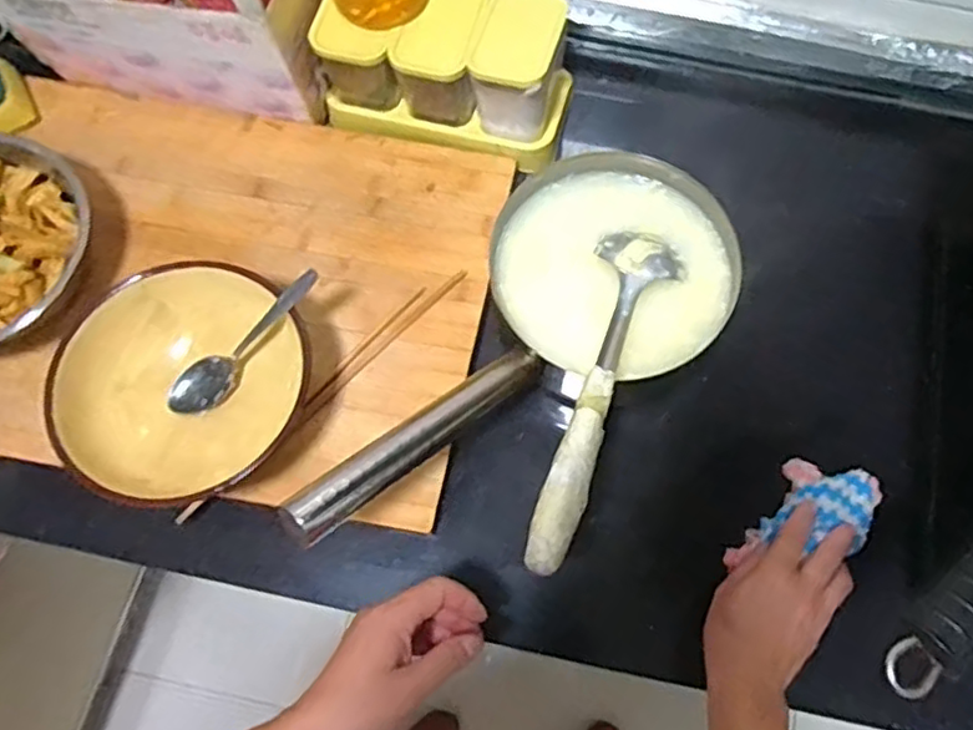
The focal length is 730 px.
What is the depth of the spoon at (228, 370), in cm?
55.6
